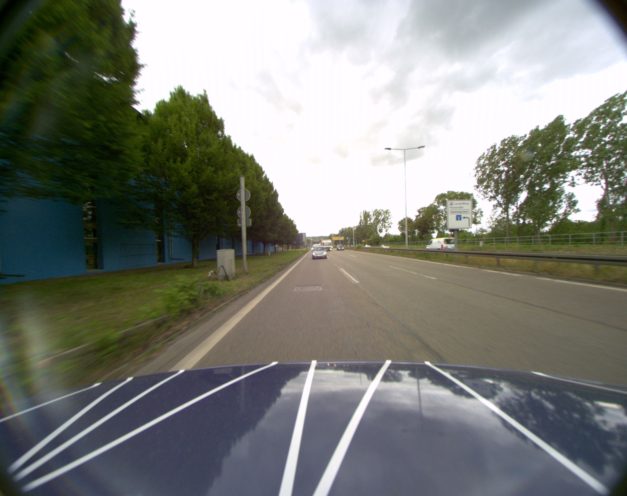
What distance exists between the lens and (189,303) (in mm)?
5319

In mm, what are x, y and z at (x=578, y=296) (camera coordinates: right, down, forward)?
(7490, 1310, 6242)

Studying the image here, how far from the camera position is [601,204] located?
933 inches

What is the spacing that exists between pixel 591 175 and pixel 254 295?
36.6 m

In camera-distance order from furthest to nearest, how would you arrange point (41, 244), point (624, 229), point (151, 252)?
1. point (624, 229)
2. point (151, 252)
3. point (41, 244)

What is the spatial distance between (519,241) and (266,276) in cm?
4346

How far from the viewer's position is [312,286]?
9.49 meters

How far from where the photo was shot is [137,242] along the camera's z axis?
18886mm

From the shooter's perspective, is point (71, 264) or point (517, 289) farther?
point (71, 264)

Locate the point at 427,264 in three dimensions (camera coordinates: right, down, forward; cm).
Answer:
(832, 100, 1620)

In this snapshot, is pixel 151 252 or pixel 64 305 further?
pixel 151 252

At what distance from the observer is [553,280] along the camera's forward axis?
8.16 meters

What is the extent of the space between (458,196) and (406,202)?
3724 centimetres

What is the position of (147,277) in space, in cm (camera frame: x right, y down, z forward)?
(-1028, 164, 1351)

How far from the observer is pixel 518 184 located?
1266 inches

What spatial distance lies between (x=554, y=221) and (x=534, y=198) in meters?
10.9

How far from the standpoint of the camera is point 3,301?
7.80 metres

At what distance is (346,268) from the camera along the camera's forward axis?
52.6 ft

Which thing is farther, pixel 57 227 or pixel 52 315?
pixel 57 227

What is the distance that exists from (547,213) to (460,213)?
2500 centimetres

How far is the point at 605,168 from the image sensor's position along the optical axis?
73.0ft

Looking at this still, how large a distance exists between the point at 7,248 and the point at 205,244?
19.4 m

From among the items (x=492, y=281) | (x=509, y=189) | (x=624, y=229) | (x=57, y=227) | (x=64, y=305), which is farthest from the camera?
(x=509, y=189)
